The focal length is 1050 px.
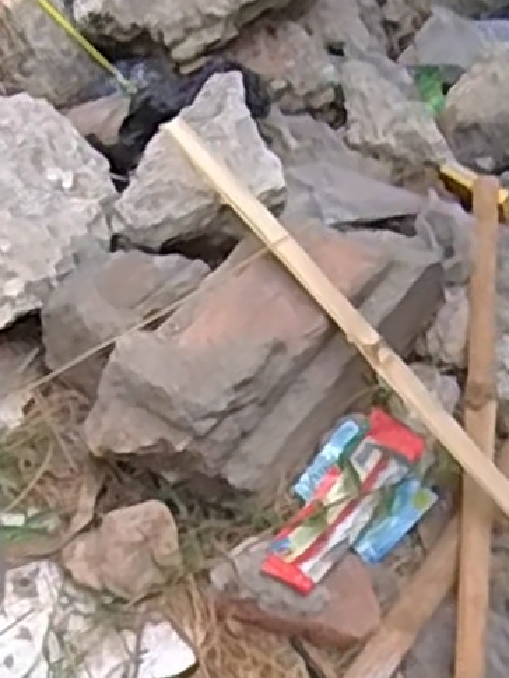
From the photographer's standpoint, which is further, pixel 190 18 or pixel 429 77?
pixel 429 77

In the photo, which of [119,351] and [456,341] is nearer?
[119,351]

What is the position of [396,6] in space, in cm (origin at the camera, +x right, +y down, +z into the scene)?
(18.5, -43.6, 139.2)

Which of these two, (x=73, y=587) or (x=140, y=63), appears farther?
(x=140, y=63)

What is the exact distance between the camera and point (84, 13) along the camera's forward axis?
116.7 cm

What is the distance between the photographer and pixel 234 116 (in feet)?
3.47

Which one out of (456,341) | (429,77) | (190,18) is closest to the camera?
(456,341)

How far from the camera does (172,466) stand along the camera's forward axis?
2.898ft

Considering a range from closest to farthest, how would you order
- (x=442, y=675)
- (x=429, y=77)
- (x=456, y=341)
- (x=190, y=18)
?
(x=442, y=675)
(x=456, y=341)
(x=190, y=18)
(x=429, y=77)

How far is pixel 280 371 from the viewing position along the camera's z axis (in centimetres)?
87.7

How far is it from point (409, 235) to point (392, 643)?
0.43m

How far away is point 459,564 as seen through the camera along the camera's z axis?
0.87m

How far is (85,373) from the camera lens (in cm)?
97.1

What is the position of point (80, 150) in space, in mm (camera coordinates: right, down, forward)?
(-177, -191, 1059)

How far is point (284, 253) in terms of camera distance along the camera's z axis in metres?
0.87

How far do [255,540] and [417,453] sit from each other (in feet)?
0.56

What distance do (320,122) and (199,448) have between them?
53.6 cm

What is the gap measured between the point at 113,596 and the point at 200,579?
73mm

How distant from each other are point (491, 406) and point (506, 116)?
0.38 metres

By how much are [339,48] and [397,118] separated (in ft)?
0.55

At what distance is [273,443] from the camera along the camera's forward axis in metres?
0.90

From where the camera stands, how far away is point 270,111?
1.23 metres

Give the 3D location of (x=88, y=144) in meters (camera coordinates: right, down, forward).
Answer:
(-0.170, -0.198, 1.067)
